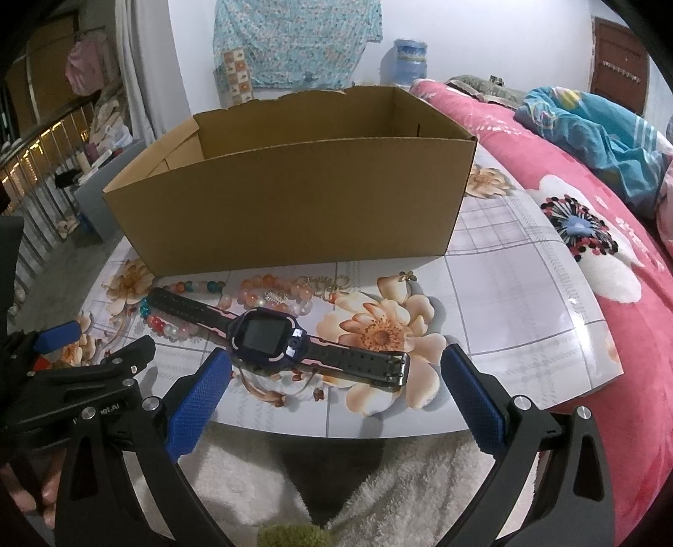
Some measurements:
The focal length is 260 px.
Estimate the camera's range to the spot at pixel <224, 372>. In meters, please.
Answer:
0.101 meters or so.
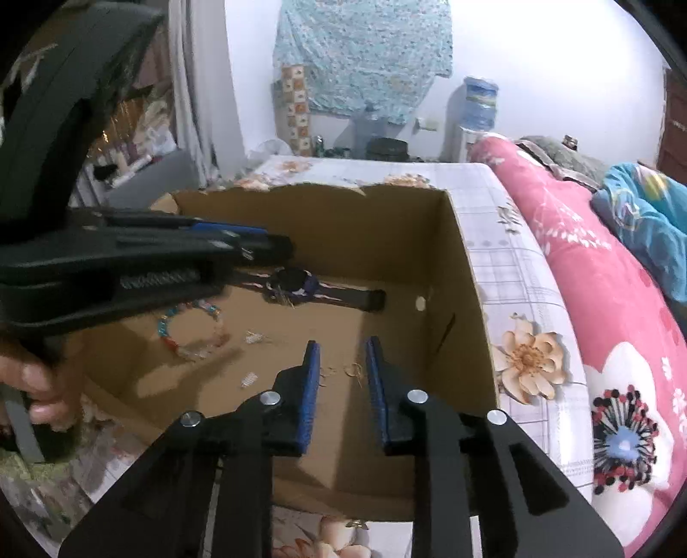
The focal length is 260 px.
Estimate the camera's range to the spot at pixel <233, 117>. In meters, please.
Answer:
1.379 meters or so.
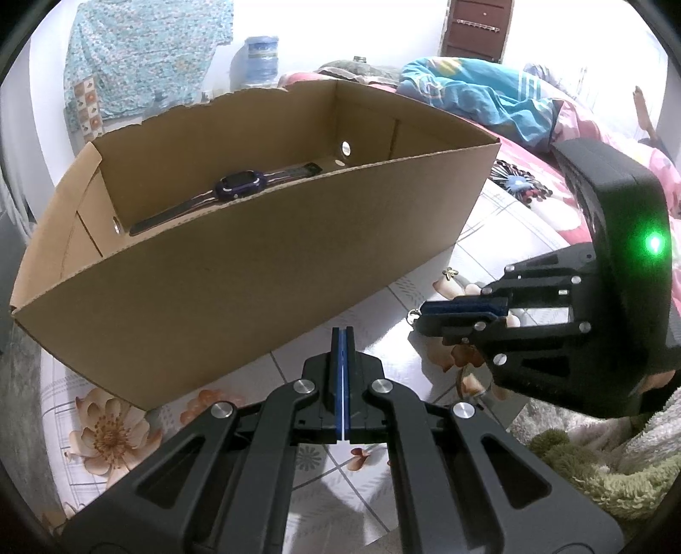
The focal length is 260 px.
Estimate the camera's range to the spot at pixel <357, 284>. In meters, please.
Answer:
0.159 meters or so.
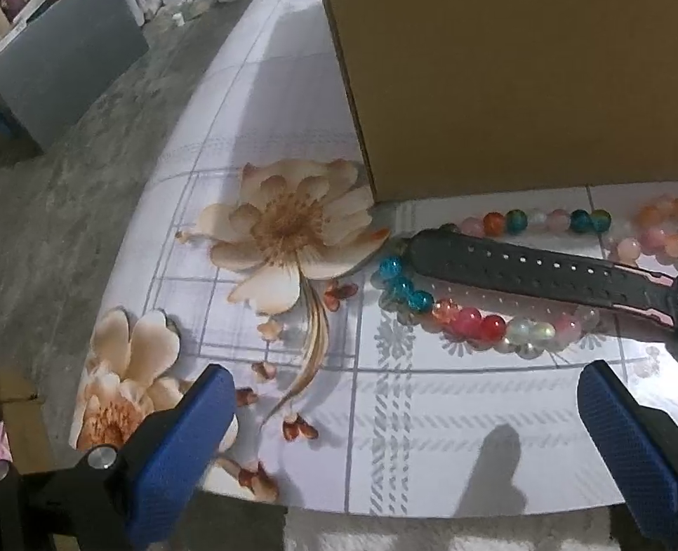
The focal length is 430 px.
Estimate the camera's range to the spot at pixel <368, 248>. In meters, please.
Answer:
0.176 meters or so.
